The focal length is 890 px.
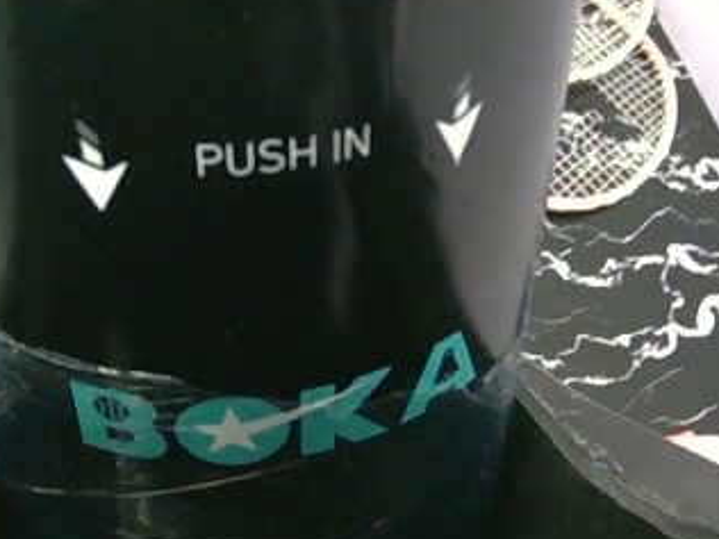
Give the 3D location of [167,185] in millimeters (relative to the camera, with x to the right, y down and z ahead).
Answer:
(-13, -6, 60)

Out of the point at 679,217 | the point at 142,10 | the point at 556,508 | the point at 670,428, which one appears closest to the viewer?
the point at 142,10

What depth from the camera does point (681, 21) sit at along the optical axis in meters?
0.717

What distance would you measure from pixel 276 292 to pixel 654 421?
509mm

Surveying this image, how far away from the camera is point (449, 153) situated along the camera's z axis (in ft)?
0.217

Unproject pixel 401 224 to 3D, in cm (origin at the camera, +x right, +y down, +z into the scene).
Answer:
(0.3, -0.3, 6.8)

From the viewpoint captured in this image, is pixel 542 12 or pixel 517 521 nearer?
pixel 542 12

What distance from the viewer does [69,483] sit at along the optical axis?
8.3cm

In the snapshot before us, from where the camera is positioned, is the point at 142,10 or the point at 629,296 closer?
the point at 142,10

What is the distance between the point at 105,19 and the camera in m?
0.053

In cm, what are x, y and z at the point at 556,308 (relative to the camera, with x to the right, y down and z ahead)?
(11.7, 2.3, 55.0)

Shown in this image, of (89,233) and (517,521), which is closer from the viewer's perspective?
(89,233)

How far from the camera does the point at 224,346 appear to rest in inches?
2.71

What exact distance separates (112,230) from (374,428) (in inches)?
1.20

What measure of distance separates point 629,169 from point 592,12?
0.146 meters

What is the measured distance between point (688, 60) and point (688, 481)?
0.693 metres

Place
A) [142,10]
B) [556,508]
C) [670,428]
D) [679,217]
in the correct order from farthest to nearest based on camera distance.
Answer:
[679,217], [670,428], [556,508], [142,10]

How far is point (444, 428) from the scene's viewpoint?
87 mm

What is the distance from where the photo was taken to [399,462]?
8.5 centimetres

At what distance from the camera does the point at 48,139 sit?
0.197 ft

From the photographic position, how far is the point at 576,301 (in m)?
0.559

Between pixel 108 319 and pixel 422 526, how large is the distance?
43 mm

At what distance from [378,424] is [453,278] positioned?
15 mm
